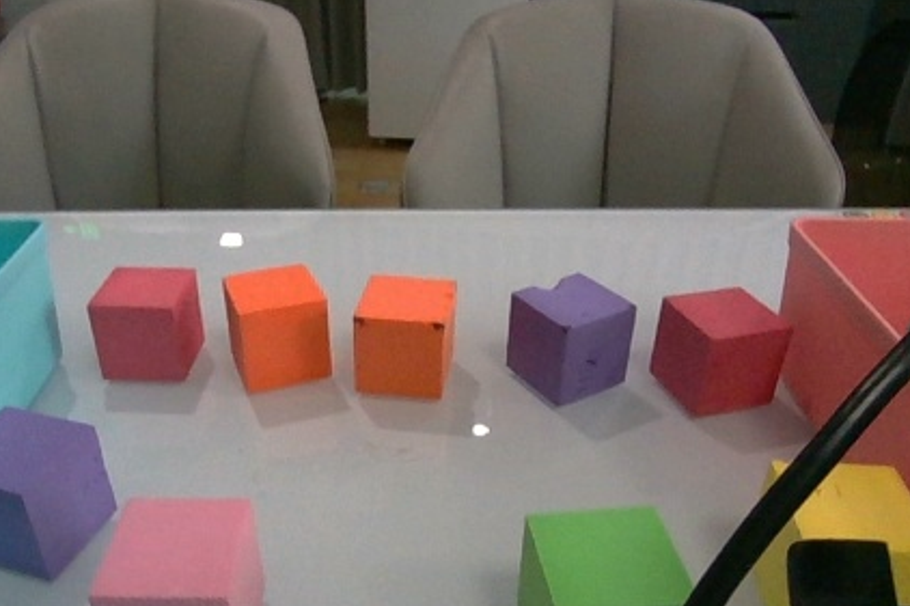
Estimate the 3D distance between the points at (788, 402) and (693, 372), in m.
0.07
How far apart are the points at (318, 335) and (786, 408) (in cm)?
31.7
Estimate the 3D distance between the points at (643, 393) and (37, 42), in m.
0.83
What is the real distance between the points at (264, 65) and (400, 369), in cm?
58.4
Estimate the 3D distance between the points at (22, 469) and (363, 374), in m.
0.23
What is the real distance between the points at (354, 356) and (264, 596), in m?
0.19
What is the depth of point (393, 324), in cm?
56.0
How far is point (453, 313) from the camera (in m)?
0.60
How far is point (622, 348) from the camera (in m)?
0.57
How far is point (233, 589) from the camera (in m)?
0.36
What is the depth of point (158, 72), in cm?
103.1
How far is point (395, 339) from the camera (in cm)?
54.6
